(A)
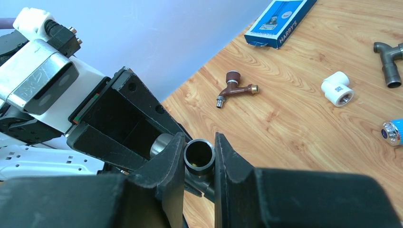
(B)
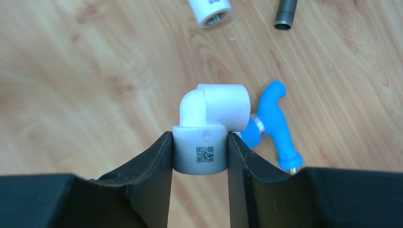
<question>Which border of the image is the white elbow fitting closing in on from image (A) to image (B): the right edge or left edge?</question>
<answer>left edge</answer>
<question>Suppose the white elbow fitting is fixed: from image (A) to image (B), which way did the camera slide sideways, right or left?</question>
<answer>right</answer>
